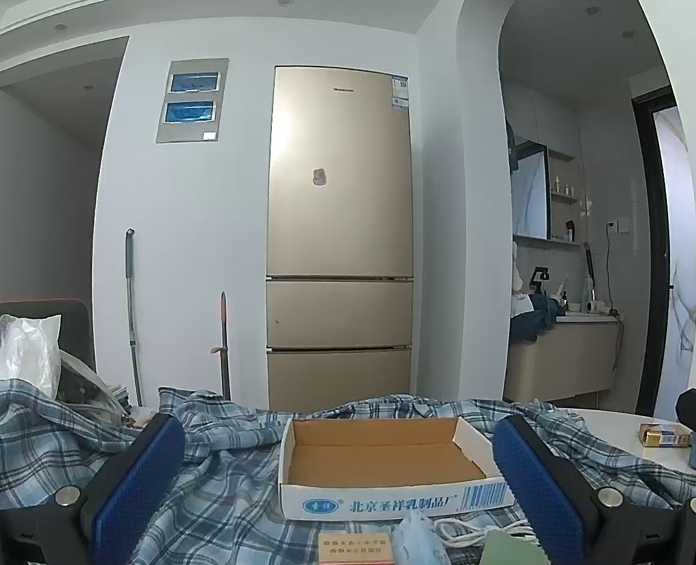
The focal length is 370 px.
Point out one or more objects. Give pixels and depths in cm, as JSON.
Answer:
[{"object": "plastic bag", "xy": [22, 349], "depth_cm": 30.4}, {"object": "green pouch", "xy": [515, 564], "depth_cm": 19.5}, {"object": "blue plaid shirt", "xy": [213, 542], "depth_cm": 25.0}, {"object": "pale blue packet", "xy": [422, 548], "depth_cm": 21.4}, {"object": "open cardboard box", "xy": [382, 455], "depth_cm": 44.9}, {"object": "red cigarette pack", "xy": [355, 561], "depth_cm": 21.4}]

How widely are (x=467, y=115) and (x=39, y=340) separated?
1.681m

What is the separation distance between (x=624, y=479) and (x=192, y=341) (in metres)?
1.761

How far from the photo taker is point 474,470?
0.396 m

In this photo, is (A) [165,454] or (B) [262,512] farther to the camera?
(B) [262,512]

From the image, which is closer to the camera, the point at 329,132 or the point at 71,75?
the point at 329,132

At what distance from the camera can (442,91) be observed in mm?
1654

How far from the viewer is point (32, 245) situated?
7.446 ft

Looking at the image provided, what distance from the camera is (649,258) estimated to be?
1.618 m

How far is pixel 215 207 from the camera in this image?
1.707 metres

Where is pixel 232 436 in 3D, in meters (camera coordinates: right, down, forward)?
(-0.144, 0.191, 0.420)

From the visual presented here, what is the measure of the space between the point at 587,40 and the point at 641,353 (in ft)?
5.945

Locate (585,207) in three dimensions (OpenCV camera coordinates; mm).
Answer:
(1606, -533, 2118)

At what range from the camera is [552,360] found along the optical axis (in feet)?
5.089

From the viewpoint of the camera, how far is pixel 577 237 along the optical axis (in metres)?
2.101

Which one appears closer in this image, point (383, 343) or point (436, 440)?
point (436, 440)

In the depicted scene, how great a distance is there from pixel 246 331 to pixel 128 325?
619mm

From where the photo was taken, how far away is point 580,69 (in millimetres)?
1717
